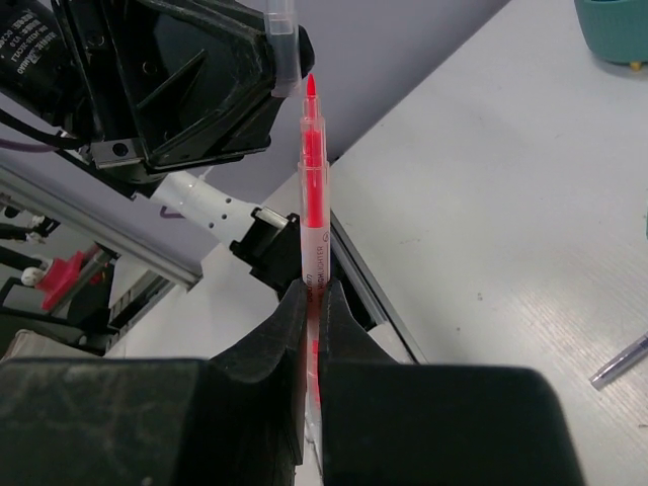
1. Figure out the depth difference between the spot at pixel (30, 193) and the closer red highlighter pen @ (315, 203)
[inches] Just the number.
19.0
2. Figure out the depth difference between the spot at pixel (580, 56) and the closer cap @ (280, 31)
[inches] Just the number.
15.1
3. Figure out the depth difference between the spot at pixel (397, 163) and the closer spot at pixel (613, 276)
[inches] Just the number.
10.3
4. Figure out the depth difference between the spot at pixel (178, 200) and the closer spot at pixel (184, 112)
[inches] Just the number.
12.4
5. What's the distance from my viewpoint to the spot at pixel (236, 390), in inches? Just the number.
1.7
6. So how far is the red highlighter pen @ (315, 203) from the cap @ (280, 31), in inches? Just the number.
2.0
